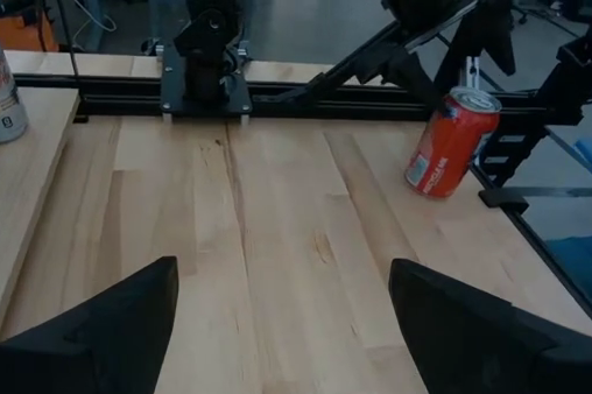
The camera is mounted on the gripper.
Wrist image vertical direction from the gripper axis for the lid at (x=473, y=99): up
lateral correction for the lid at (x=473, y=99): right
forward distance from fingertips along the tool axis to the lid at (x=473, y=99) (inches): 13
